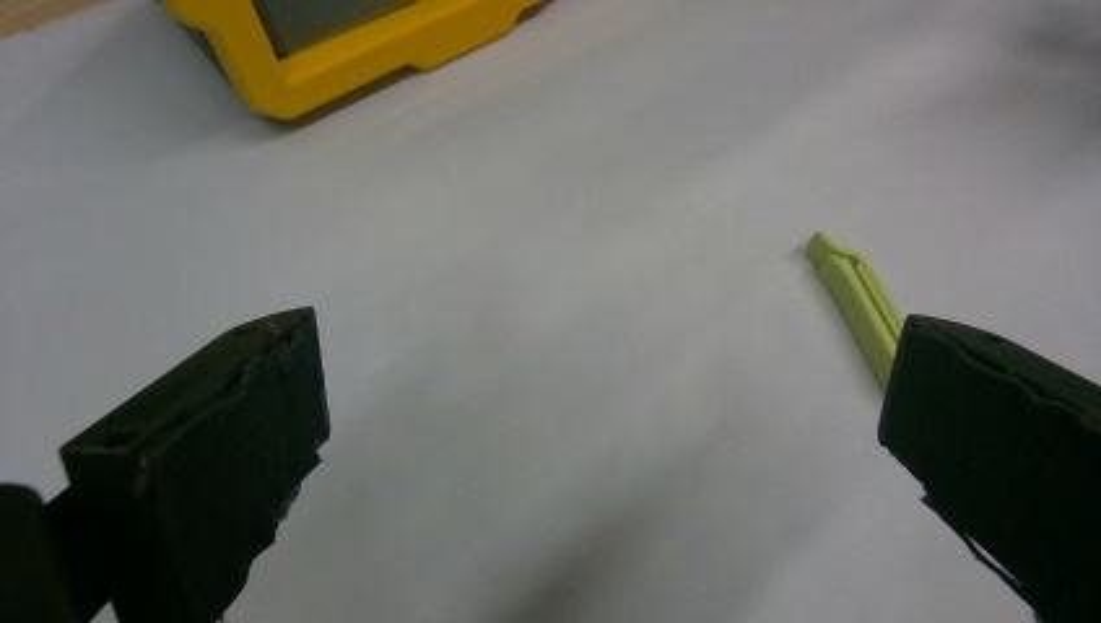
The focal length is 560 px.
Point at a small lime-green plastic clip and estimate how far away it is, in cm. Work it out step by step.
Pixel: (847, 273)
Endpoints: (845, 313), (885, 290)
Size in pixels = sqrt((885 - 845)**2 + (313 - 290)**2) = 46 px
Actual size ~ 1.5 cm
Distance from the camera = focal length * actual size / size in pixels = 560 * 1.5 / 46 = 18.3 cm
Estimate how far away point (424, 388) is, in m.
0.18
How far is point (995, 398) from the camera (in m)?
0.07
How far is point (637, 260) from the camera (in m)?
0.21
